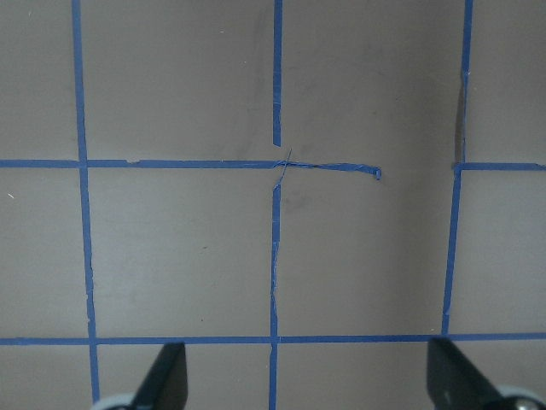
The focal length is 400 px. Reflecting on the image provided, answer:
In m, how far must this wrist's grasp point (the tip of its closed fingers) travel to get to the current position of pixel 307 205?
0.362

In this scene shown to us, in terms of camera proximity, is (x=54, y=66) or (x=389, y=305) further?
(x=389, y=305)

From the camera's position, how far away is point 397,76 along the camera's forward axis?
1.634 ft

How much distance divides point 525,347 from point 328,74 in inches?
18.36

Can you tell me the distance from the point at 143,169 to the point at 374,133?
0.296 m

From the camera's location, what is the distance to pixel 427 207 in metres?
0.522

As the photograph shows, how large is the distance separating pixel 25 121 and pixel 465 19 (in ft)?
1.841

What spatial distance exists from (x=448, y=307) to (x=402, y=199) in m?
0.166

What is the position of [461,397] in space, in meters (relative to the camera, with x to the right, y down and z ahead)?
(0.056, 0.057, 0.118)

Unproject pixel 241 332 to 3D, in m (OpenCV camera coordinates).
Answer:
(-0.045, 0.170, 0.535)

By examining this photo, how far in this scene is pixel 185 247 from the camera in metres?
0.517

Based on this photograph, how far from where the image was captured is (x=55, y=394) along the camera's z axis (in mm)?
537

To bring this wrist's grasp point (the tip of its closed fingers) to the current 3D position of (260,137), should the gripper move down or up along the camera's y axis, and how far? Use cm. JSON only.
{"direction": "up", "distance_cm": 14.6}

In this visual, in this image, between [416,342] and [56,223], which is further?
[416,342]

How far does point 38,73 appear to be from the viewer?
1.579 feet

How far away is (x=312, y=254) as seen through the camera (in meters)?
0.525

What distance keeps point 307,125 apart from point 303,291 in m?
0.218

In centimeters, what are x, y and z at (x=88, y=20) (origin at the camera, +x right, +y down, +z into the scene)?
(-22.4, -22.3, 47.5)

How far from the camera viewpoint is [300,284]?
530 millimetres

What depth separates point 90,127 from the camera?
492 millimetres

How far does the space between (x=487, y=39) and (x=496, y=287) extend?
32.6 centimetres

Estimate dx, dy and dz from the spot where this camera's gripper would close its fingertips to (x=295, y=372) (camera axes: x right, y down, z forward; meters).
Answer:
(0.017, 0.171, 0.386)

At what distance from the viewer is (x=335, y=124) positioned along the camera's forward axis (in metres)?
0.503

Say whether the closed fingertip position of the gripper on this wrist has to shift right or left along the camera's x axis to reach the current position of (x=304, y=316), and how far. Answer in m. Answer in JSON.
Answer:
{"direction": "right", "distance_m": 0.029}
